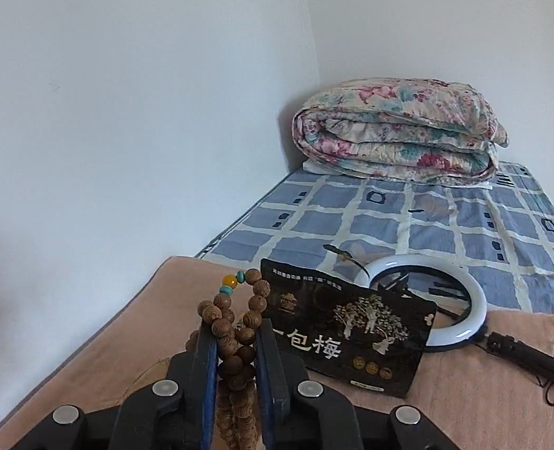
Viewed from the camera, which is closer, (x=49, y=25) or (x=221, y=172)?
(x=49, y=25)

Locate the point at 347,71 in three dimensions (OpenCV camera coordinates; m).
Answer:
(0.347, -0.715, 1.371)

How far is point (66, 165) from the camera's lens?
0.432 metres

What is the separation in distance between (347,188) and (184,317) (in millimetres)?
684

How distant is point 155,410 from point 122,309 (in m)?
0.595

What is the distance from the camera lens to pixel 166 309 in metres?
0.557

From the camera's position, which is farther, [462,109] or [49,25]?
[462,109]

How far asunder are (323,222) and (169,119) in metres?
0.459

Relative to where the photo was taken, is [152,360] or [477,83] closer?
[152,360]

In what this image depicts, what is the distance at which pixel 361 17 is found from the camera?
3.979 feet

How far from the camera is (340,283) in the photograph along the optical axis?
0.379 meters

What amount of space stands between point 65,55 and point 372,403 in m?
0.688

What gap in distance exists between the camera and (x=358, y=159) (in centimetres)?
106.9

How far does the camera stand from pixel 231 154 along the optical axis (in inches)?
33.79

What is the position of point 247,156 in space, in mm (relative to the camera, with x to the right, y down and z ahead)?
(-85, -202, 934)

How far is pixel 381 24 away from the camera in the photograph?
119.9 cm

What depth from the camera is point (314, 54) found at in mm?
1360

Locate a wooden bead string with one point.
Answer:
[228, 333]
